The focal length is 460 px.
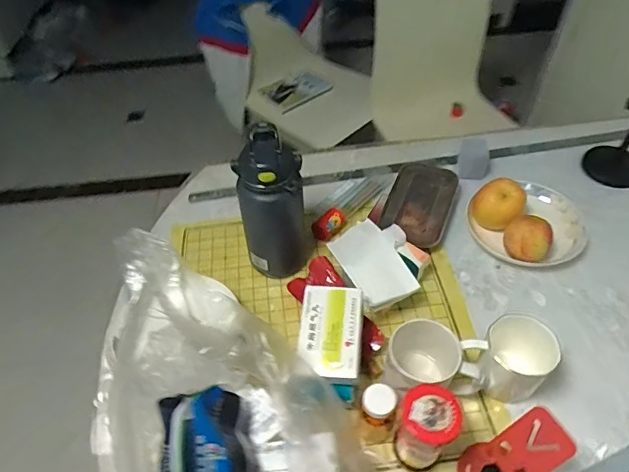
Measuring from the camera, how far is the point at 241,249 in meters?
0.863

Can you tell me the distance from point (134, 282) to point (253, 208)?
296 mm

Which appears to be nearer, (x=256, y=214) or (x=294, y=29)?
(x=256, y=214)

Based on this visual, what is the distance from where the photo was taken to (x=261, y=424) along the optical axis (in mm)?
537

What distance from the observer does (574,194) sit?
0.920 metres

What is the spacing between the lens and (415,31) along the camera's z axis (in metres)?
1.559

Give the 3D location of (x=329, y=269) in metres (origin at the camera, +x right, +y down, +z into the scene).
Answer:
(0.025, 0.056, 0.764)

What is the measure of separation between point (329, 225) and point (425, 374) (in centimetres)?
30.9

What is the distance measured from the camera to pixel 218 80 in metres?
1.764

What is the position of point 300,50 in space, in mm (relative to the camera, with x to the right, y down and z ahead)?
(-57, -728, 1820)

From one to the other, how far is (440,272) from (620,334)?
282mm

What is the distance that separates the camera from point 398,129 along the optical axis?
1.710m

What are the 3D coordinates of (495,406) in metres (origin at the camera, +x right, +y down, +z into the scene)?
(0.255, 0.241, 0.651)

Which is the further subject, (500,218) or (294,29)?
(294,29)

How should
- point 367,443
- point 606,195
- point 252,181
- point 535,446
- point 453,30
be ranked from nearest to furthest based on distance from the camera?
point 535,446
point 367,443
point 252,181
point 606,195
point 453,30

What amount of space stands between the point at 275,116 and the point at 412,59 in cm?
54.7

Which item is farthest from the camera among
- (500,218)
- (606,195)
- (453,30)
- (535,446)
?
(453,30)

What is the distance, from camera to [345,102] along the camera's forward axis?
1.745 metres

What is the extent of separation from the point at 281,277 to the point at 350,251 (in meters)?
0.130

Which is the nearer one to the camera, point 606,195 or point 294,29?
point 606,195

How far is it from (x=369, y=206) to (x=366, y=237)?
14.8 cm

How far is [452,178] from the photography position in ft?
2.929

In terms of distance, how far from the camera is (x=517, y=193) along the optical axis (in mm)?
799
